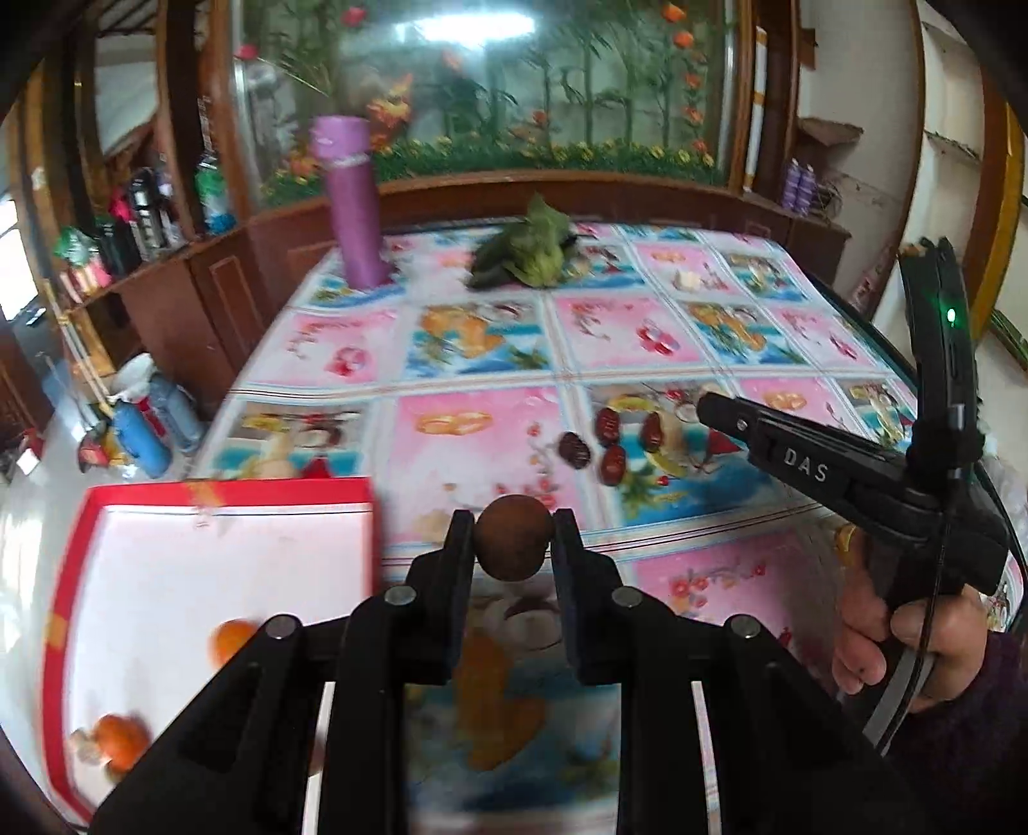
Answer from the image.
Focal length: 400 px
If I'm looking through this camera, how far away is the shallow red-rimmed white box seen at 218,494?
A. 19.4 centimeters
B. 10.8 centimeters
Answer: A
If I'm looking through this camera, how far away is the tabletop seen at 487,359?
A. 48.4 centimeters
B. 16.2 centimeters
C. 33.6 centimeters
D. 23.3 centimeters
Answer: C
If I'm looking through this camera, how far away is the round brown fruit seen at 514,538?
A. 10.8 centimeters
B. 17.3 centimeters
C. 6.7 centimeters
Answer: A
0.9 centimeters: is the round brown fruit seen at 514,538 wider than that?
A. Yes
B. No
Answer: A
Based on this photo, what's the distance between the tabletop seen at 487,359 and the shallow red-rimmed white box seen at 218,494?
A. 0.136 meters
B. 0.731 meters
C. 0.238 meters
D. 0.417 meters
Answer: C
